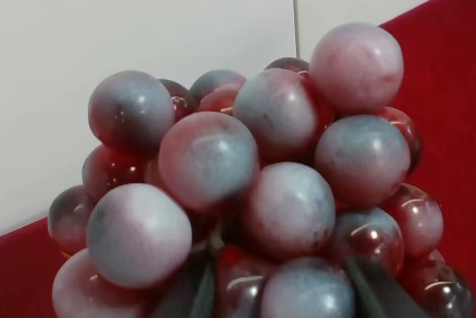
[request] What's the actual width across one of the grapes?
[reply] Approximately 0.6 inches.
